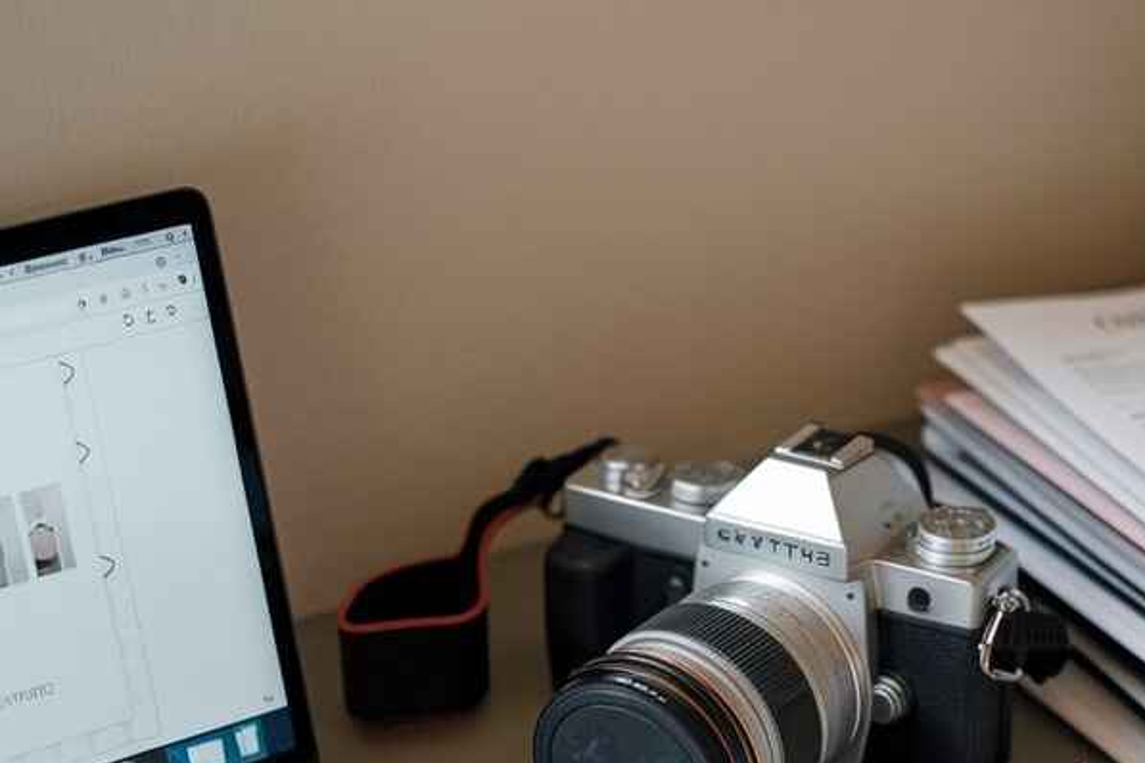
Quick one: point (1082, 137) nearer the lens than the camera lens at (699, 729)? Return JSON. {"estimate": false}
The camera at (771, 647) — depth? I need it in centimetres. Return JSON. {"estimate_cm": 94.1}
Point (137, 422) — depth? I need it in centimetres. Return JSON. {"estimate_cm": 91.3}
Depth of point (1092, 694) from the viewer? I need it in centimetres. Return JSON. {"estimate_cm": 102.7}
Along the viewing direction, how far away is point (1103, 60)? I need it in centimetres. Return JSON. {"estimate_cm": 116.0}
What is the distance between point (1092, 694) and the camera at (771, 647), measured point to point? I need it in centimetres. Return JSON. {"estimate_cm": 13.4}
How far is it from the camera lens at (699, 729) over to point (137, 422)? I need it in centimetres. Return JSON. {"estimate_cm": 17.9}
